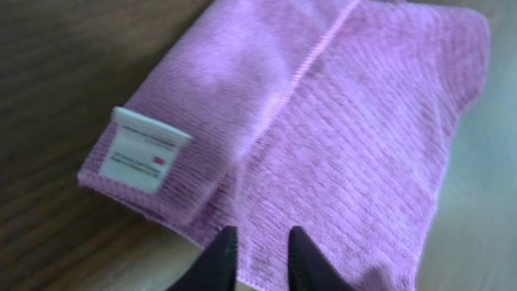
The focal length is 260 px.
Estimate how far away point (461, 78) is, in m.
0.25
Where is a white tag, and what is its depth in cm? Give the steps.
Location: (148, 144)
Edges: (129, 185), (153, 120)
Size in the image = sqrt((153 - 129)**2 + (185 - 120)**2) = 69 px
True size ~ 2.6 cm
Depth = focal length * true size / size in the image = 260 * 2.6 / 69 = 9.8 cm
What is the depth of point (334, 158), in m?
0.17
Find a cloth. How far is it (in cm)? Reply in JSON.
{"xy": [318, 91], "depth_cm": 17.4}
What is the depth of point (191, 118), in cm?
11.4
